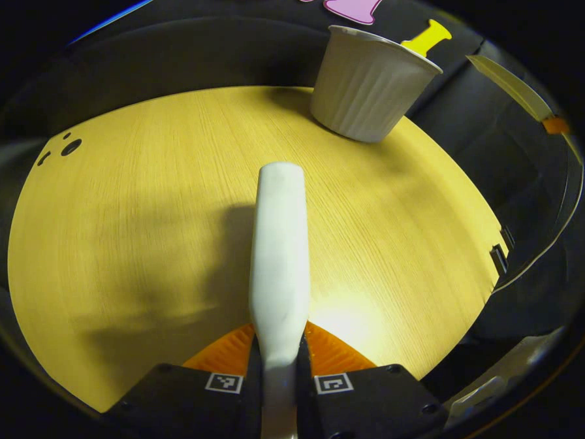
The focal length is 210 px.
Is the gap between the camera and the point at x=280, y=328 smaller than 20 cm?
Yes
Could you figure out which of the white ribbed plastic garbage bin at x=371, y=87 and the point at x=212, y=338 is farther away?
white ribbed plastic garbage bin at x=371, y=87
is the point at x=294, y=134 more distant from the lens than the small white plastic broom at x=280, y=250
Yes
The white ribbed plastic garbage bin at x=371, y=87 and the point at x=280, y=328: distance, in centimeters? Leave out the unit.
32.7
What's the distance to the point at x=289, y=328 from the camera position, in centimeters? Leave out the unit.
9.3
